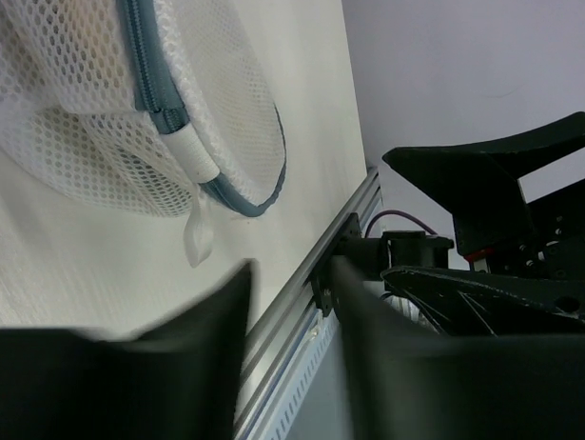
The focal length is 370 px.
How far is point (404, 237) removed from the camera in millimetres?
482

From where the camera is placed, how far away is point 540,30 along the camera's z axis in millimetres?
581

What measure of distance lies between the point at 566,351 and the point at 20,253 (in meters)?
0.210

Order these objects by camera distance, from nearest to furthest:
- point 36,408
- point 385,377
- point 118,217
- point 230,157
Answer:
point 36,408 < point 385,377 < point 230,157 < point 118,217

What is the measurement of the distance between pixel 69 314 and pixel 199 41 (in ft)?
0.521

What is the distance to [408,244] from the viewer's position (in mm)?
470

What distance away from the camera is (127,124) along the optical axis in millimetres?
134

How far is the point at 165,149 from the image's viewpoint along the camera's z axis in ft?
0.454

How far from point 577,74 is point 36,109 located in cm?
73.6

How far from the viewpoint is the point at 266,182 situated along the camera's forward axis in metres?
0.211

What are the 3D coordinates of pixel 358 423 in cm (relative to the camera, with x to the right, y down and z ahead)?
(1.6, 4.9, 9.0)

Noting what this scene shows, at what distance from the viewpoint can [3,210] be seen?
17.1 centimetres

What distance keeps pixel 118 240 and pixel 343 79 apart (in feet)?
1.648

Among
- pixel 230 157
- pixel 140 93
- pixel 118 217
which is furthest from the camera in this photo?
pixel 118 217

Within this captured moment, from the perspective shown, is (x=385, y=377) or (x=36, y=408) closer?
(x=36, y=408)

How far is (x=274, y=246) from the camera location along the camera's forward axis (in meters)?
0.398

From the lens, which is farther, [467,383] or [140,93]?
[140,93]

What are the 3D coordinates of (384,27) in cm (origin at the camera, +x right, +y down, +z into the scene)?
(16.5, -34.4, 65.9)

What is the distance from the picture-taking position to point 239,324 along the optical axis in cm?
11.1

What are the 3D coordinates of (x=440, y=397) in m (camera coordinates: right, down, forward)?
(0.019, 0.022, 0.046)

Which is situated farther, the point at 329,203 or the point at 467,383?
the point at 329,203

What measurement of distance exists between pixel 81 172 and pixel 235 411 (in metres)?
0.159

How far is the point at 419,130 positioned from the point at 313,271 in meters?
0.410
